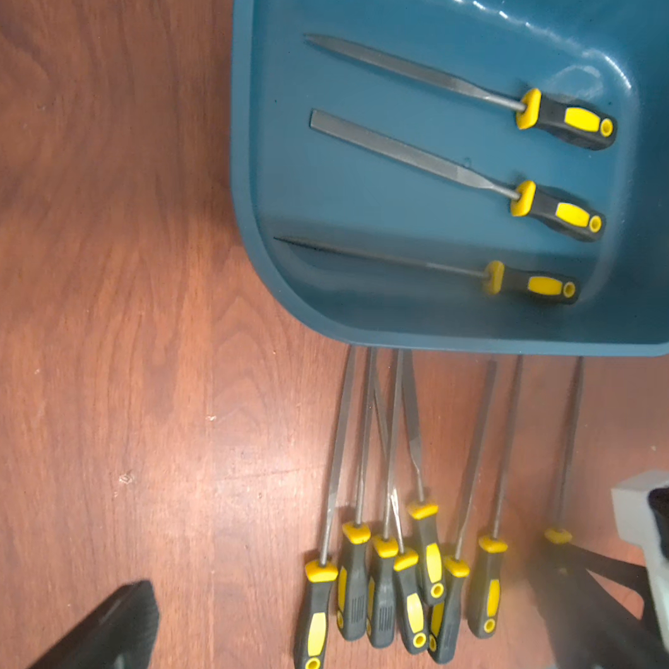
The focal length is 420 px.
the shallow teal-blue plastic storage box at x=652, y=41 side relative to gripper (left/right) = Right
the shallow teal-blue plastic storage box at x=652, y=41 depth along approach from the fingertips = 20.4 cm
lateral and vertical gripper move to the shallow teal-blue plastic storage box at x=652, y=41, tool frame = Right by 15.5 cm / up by 12.3 cm
